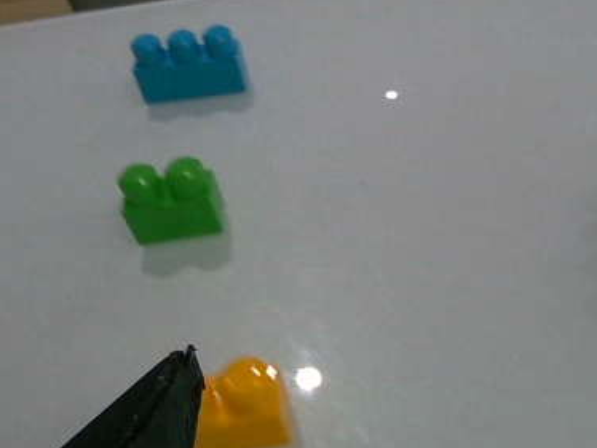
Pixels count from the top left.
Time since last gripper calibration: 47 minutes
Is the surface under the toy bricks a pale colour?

Yes, it is.

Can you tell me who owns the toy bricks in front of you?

I can't tell from the photo.

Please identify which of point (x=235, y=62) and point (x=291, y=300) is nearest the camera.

point (x=291, y=300)

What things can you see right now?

Blue, green and orange toy bricks, a pale glossy surface, and a black gripper finger.

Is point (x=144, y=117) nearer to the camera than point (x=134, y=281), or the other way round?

point (x=134, y=281)

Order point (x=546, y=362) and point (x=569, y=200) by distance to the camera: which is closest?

point (x=546, y=362)

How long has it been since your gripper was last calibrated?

47 minutes.

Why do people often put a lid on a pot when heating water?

A lid traps heat and steam, so the water boils faster and uses less energy.

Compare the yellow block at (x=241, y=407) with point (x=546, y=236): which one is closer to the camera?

the yellow block at (x=241, y=407)

